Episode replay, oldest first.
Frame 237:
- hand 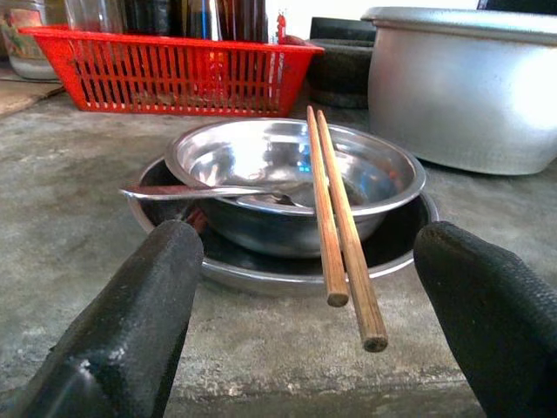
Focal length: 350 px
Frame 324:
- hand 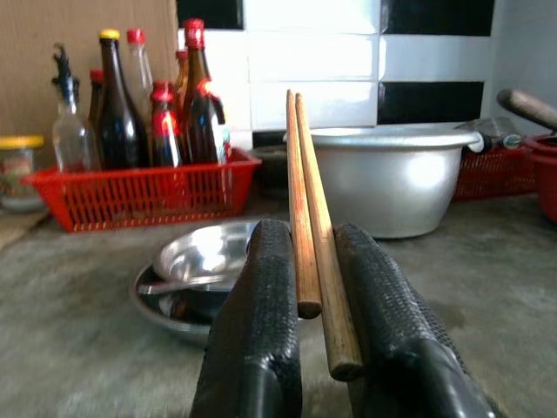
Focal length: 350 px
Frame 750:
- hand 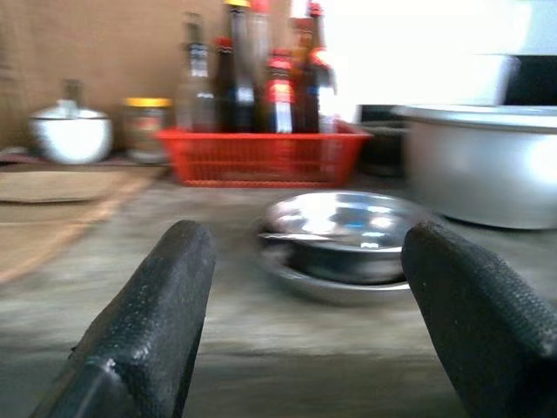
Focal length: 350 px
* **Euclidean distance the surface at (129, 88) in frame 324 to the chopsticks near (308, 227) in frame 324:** 51.4cm
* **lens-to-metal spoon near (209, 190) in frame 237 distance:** 14.6cm
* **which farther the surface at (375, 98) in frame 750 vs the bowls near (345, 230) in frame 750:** The surface at (375, 98) in frame 750
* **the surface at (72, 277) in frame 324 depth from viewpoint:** 34.9cm
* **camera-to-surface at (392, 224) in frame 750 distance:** 31.4cm
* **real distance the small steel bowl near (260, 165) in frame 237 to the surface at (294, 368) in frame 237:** 14.0cm
